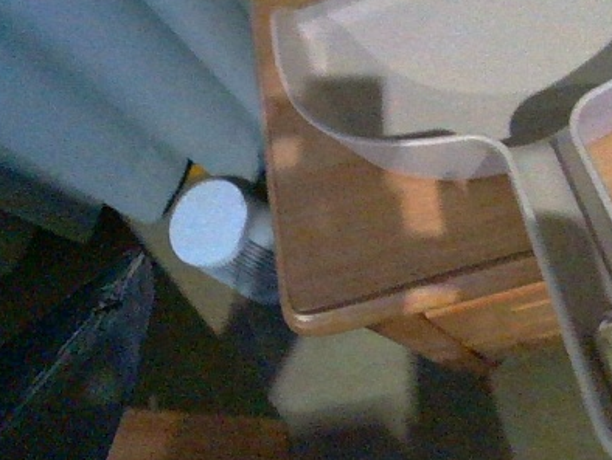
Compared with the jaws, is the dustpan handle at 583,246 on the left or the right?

right

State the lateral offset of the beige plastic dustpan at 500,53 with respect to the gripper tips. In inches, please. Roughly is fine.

3 inches right

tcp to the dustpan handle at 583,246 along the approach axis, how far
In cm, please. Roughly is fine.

approx. 10 centimetres

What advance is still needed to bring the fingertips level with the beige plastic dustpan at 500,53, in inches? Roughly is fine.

approx. 10 inches

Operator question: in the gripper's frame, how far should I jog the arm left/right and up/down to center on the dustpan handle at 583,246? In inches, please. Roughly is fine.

3 inches right, 3 inches down

